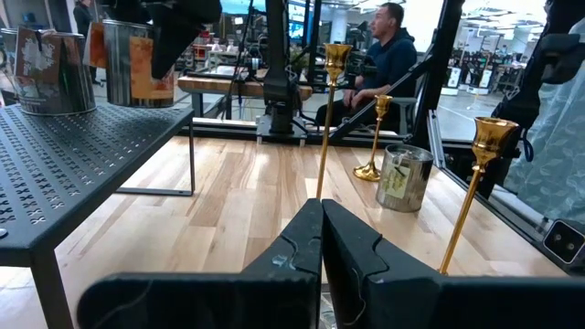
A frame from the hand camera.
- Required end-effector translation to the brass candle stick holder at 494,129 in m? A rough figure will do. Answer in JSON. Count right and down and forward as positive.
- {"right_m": 0.15, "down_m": 0.00, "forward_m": 0.14}
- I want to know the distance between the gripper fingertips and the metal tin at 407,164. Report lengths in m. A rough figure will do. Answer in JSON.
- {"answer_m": 0.40}
